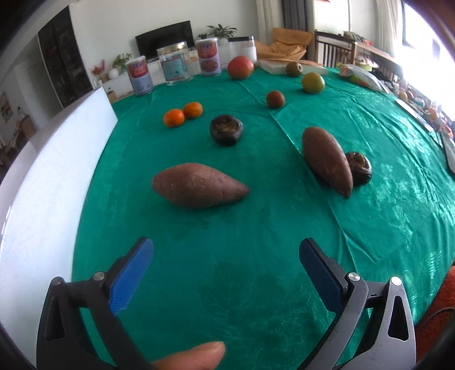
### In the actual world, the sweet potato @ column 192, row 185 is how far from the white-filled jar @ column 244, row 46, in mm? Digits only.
501

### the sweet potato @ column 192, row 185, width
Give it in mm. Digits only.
38

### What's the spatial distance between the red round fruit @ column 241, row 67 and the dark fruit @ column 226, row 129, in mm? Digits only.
265

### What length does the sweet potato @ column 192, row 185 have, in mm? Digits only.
78

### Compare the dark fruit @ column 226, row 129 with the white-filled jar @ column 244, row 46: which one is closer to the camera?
dark fruit

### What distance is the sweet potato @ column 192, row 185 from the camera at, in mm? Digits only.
137

